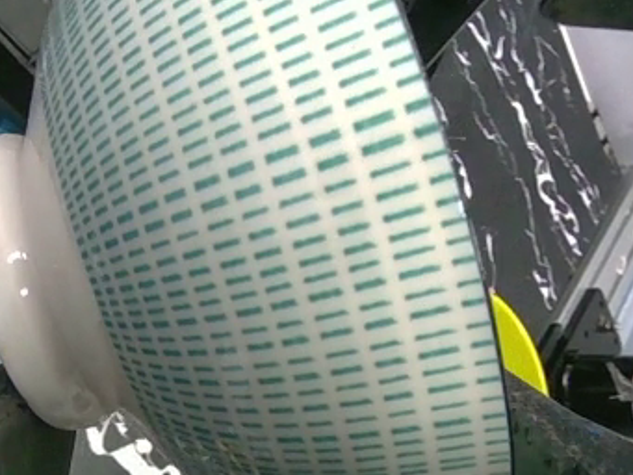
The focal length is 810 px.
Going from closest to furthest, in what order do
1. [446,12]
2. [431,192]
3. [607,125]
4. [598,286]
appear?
[431,192] < [446,12] < [598,286] < [607,125]

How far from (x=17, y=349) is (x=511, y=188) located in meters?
0.535

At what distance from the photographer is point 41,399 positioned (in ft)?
0.352

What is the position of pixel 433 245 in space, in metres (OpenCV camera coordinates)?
(0.012, 0.001, 0.081)

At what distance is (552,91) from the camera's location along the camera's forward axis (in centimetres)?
66.9

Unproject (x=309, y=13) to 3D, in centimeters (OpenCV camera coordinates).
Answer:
(-0.1, -2.3, 8.3)

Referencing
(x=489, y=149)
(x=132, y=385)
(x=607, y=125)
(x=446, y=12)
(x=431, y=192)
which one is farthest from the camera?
(x=607, y=125)

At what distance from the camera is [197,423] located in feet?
0.317

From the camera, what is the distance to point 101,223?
9.2 cm

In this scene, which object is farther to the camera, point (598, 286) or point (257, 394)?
point (598, 286)

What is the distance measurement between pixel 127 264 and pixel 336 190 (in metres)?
0.027

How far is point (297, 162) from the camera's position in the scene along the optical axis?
0.082m

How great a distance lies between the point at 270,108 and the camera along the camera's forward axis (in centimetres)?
8.2

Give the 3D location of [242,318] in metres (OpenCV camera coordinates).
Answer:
(-0.008, 0.009, 0.086)

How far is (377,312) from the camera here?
0.083 m

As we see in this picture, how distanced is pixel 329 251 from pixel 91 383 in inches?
1.76

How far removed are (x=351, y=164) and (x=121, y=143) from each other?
0.087 ft

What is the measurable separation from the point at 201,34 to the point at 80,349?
0.146 feet

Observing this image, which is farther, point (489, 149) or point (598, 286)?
point (598, 286)

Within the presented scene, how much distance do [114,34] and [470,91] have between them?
0.506 metres

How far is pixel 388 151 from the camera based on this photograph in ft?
0.263

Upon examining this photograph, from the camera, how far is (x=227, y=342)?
0.088m

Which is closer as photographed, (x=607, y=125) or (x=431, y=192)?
(x=431, y=192)
